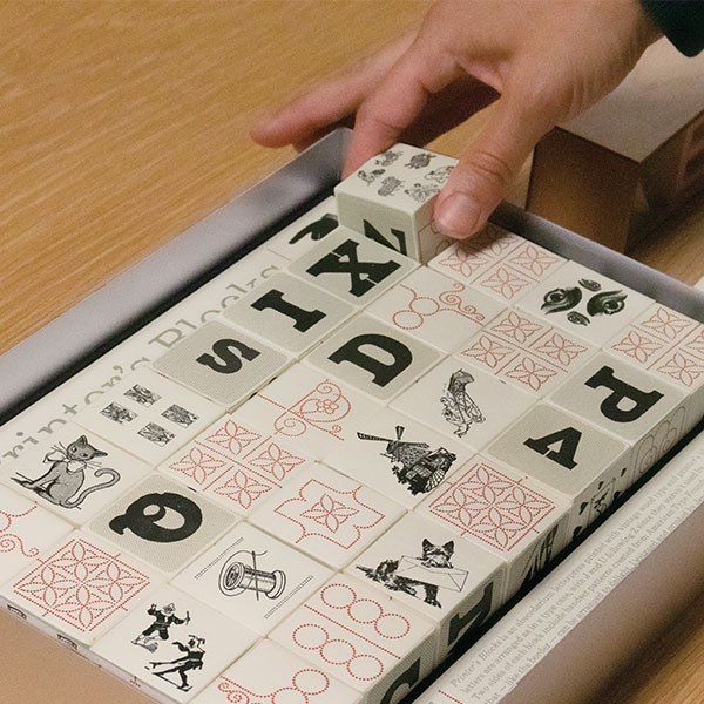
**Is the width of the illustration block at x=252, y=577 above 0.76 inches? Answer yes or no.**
Yes.

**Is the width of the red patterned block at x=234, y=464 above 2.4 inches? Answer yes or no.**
No.

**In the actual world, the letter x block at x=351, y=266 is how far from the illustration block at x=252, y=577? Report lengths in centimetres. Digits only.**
18.5

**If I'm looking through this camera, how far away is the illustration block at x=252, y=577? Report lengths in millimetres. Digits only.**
721

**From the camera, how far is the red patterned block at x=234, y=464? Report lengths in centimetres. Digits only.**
76.3

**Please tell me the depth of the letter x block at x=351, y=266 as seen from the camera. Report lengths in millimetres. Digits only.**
853

